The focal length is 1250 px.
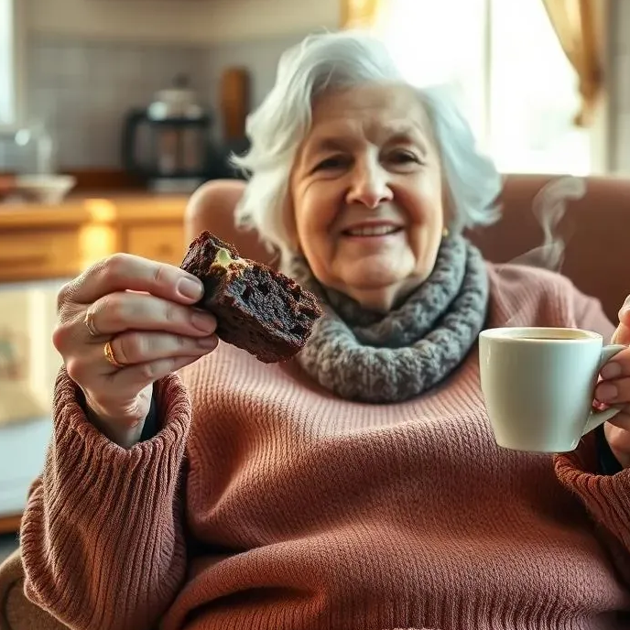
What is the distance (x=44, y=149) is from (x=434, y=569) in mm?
3061

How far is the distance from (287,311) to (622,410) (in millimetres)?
339

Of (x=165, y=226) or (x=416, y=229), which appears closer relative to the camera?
(x=416, y=229)

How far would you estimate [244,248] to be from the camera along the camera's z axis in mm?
1832

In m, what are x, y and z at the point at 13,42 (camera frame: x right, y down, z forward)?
(-1.00, -0.90, 4.15)

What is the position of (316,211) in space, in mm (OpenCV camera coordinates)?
(2, -134, 1610)

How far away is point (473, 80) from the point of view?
144 inches

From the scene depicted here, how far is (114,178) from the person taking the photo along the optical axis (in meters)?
4.47

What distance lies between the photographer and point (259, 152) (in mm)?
1708

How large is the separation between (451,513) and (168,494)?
320mm

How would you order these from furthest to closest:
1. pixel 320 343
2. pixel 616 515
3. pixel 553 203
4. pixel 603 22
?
pixel 603 22 → pixel 553 203 → pixel 320 343 → pixel 616 515

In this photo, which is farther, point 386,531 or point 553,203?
point 553,203

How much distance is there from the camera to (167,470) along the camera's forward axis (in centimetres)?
127

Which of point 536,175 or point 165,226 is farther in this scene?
point 165,226

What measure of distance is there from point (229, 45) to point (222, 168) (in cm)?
64

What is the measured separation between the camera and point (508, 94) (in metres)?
3.55

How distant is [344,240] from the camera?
5.27ft

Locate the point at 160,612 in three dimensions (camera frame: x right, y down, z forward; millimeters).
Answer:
(-171, 329, 1398)

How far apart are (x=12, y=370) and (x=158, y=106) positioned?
125cm

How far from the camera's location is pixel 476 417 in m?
1.43

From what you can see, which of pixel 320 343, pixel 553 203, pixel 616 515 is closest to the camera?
pixel 616 515

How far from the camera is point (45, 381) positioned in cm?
338

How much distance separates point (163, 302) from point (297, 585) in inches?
14.7
